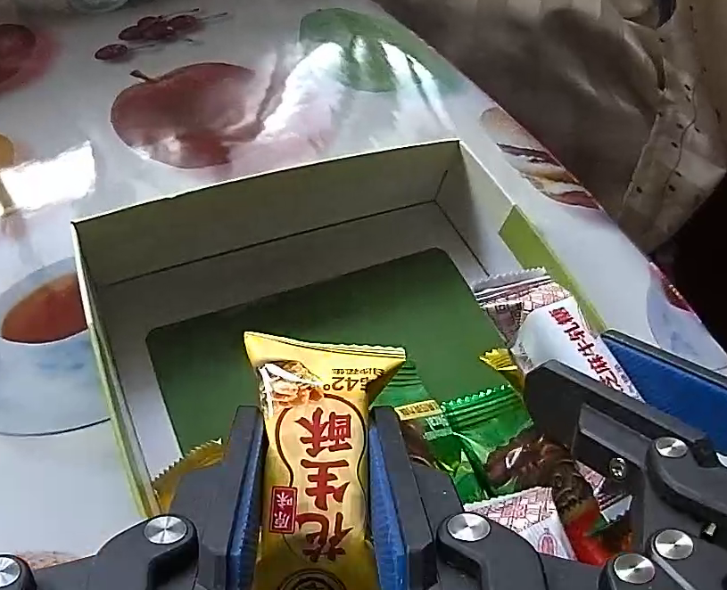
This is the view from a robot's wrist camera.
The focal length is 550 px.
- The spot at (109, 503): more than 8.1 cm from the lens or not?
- Yes
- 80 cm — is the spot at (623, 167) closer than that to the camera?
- Yes
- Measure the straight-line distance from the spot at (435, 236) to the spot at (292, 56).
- roughly 14.1 cm
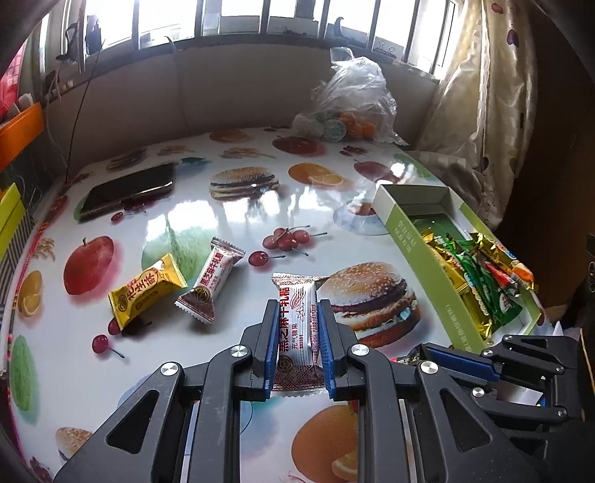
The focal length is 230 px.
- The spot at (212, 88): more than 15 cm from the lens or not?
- Yes
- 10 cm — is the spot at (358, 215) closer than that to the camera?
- No
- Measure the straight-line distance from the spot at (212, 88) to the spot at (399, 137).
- roughly 40.6 cm
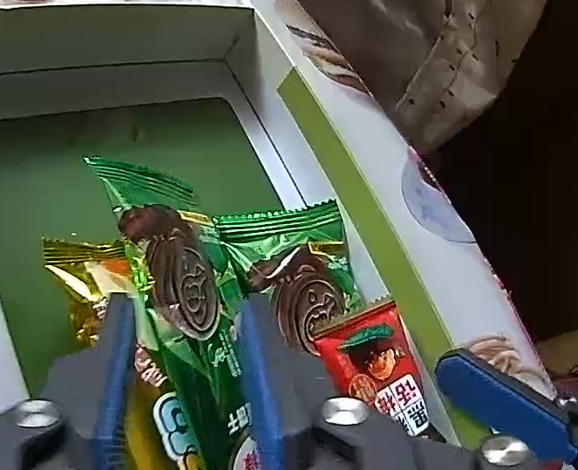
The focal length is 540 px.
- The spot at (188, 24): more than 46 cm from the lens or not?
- No
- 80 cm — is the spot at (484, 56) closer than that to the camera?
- Yes
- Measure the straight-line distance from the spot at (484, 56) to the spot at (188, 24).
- roughly 45.4 cm
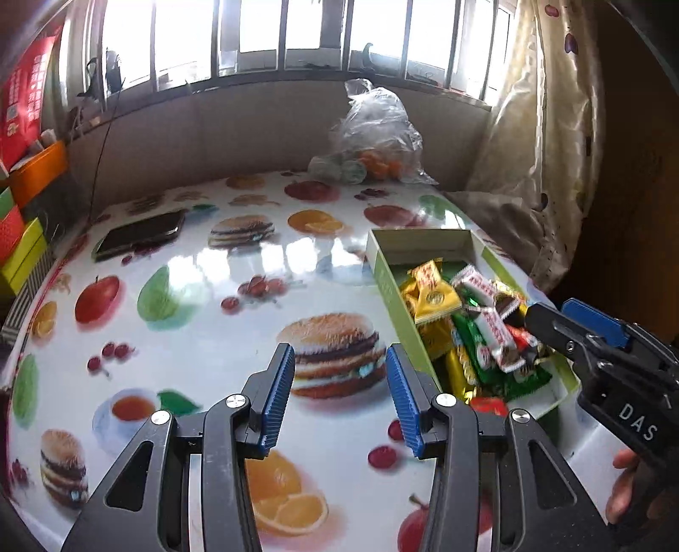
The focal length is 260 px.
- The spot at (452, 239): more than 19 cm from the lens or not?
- Yes
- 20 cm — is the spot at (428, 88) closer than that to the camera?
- No
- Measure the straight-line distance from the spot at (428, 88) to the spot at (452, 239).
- roughly 46.3 cm
